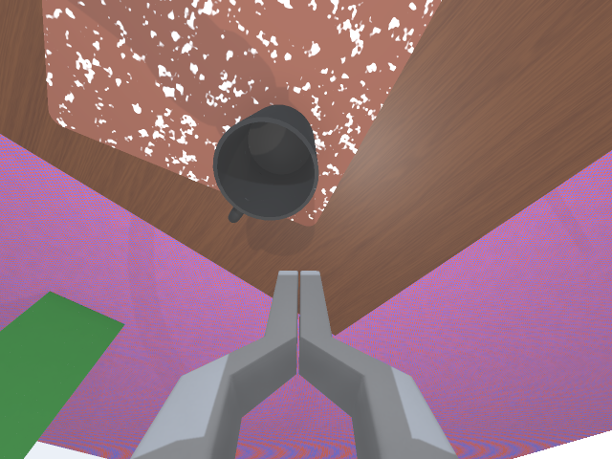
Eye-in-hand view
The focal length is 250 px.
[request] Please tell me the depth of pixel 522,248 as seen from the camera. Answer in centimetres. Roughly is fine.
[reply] 140cm.
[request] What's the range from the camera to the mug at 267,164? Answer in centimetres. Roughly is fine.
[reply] 29cm.
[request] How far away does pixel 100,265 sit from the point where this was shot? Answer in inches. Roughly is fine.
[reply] 58in.
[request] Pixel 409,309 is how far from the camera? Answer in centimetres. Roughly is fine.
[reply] 166cm.
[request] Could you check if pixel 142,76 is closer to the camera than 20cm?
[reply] Nope.
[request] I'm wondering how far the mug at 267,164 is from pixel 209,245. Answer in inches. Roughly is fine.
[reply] 6in.
